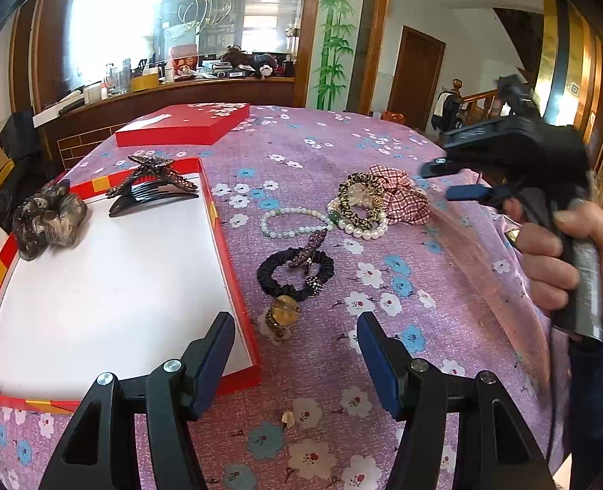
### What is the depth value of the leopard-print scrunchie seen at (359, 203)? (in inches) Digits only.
10.7

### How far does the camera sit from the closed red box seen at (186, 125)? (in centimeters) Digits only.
37.2

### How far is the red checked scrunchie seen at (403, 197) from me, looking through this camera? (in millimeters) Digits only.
256

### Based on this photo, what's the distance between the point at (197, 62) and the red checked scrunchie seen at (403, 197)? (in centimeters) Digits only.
95.7

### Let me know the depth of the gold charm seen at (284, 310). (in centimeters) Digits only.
15.7

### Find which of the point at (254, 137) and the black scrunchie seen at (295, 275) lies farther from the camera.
point at (254, 137)

